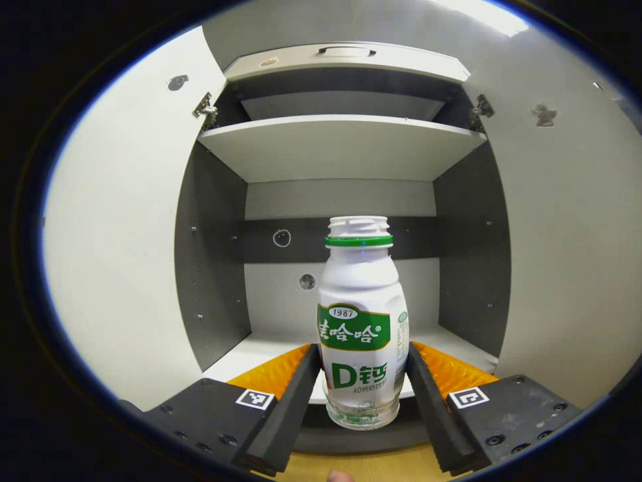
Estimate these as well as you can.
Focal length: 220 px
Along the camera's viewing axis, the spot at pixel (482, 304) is 0.288 m out.
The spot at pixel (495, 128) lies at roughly 0.204 m from the camera.
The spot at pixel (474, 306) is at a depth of 0.313 m.
